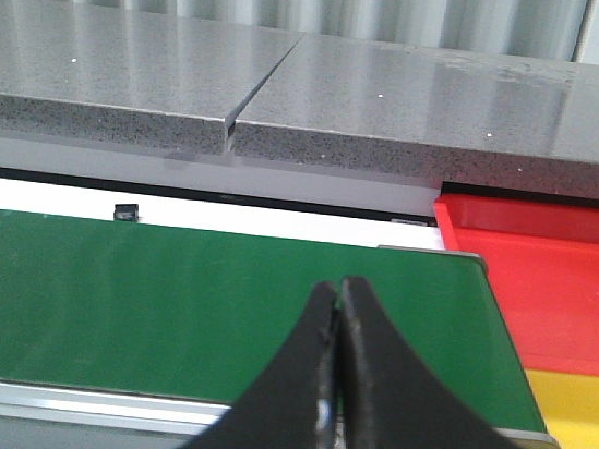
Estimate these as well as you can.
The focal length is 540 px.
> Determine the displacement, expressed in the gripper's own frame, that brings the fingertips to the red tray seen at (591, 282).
22.6 cm to the right, 19.4 cm down, 33.1 cm forward.
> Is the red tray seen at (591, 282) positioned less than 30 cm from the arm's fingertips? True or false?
False.
